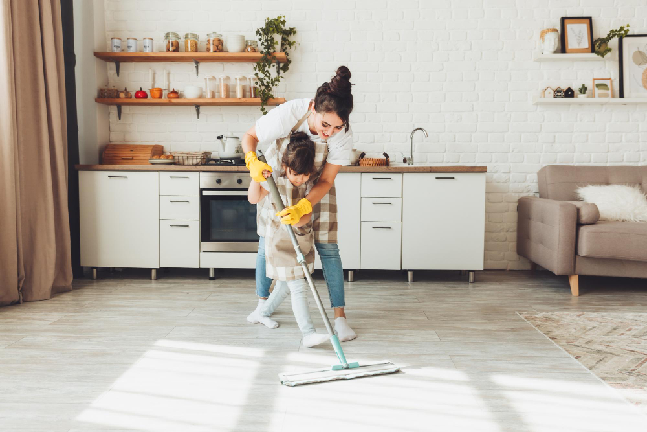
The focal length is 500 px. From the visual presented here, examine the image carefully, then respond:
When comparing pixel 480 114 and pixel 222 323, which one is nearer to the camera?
pixel 222 323

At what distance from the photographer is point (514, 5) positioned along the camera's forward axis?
12.4 feet

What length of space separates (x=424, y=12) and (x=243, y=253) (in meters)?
2.28

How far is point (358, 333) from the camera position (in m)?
2.28

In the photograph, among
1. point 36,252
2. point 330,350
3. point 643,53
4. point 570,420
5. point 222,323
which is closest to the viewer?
point 570,420

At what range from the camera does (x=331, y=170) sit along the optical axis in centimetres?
212

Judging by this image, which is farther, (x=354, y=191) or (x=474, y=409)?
(x=354, y=191)

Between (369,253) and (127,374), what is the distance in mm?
1937

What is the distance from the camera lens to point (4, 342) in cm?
212

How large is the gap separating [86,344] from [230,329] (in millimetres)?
611

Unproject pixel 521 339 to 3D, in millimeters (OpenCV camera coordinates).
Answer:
(873, 543, 2193)

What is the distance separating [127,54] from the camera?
3.69 meters

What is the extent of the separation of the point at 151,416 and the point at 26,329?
1.21 m

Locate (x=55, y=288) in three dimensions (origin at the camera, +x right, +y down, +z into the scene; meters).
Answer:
(-1.64, 0.44, 3.04)

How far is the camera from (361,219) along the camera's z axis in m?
3.39

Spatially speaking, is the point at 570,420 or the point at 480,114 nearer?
the point at 570,420

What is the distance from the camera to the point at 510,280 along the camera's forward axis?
3.51 metres

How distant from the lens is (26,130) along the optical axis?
2.86m

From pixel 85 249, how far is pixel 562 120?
363 centimetres

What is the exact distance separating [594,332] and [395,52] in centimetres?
248

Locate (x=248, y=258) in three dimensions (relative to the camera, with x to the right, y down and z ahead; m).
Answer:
(-0.52, 0.29, 3.43)

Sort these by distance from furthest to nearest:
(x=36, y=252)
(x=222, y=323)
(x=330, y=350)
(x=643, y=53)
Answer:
1. (x=643, y=53)
2. (x=36, y=252)
3. (x=222, y=323)
4. (x=330, y=350)

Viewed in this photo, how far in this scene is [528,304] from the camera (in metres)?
2.82
